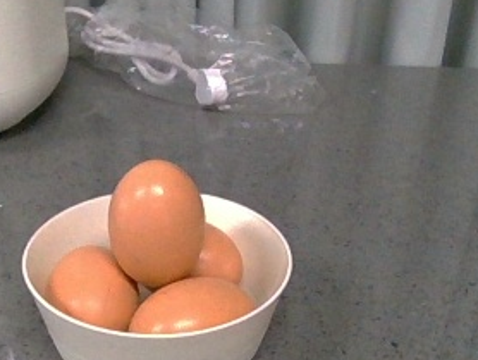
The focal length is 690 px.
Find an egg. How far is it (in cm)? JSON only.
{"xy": [155, 214], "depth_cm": 28.2}
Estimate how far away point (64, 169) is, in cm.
49.0
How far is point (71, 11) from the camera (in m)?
0.69
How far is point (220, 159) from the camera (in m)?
0.51
